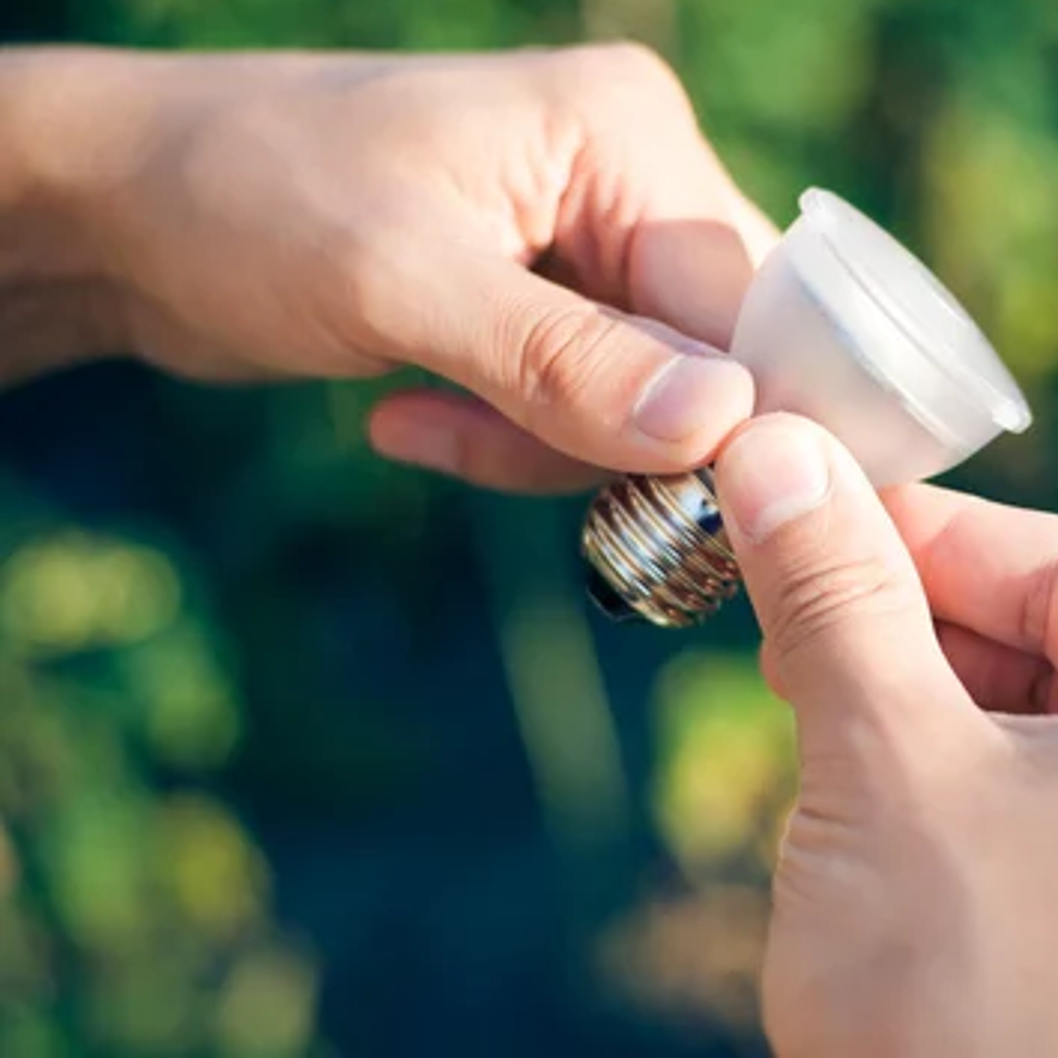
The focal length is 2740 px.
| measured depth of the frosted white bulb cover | 41.5 cm |
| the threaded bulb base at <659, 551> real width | 2.6 cm |
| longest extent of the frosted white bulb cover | 4.4 cm |
